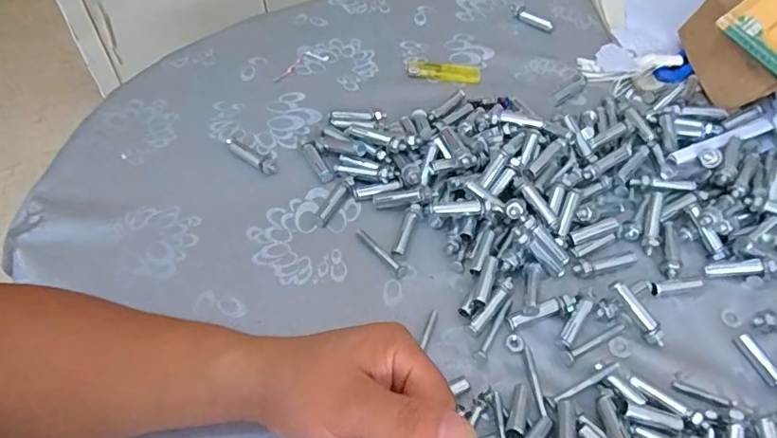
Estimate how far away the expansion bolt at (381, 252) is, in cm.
43.1
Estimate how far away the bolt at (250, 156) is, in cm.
48.2
